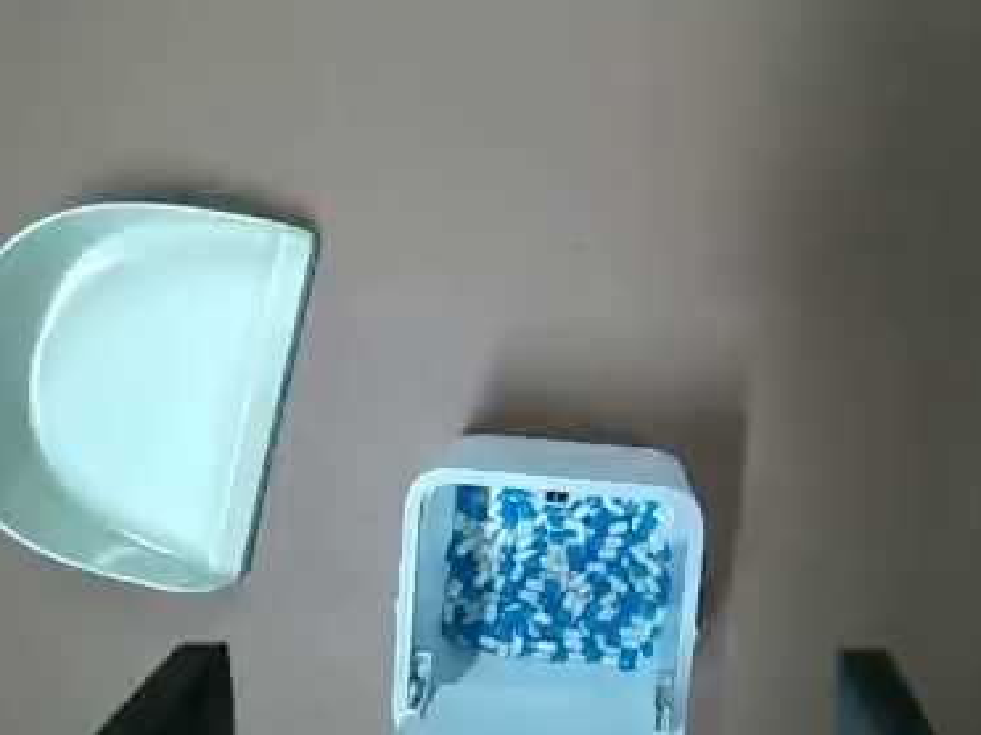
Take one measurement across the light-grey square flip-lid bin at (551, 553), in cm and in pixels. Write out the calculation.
Actual size ≈ 14.8 cm
Edge pixels: (397, 632), (692, 662)
Size in the image = √((692 - 397)² + (662 - 632)²) = 297 px
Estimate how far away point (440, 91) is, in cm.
60.9
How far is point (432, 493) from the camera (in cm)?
53.8
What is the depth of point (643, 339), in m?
0.619
